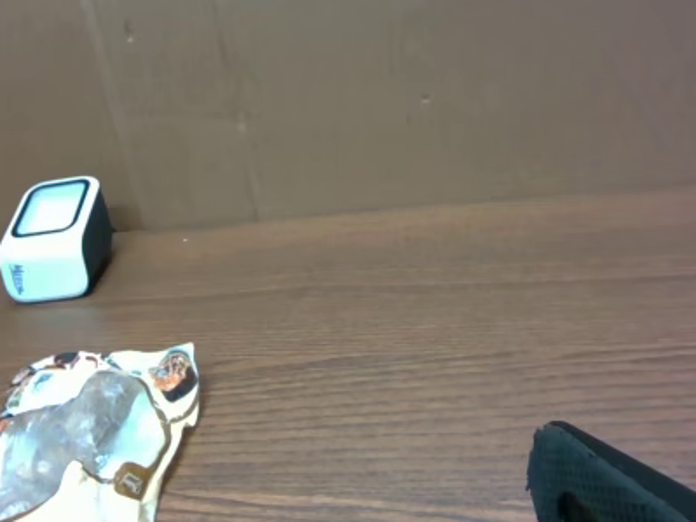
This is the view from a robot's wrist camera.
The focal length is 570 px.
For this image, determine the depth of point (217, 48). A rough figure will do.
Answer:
Looks like 22 inches.
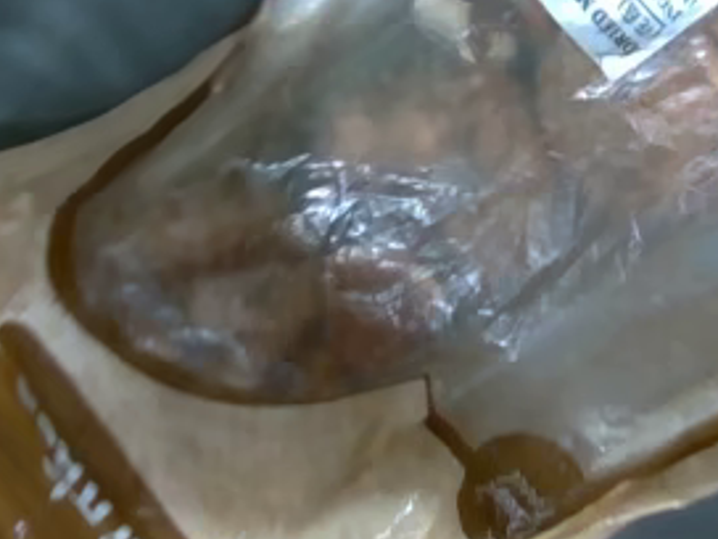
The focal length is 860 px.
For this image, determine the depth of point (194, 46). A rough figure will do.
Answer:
Looks like 7 inches.
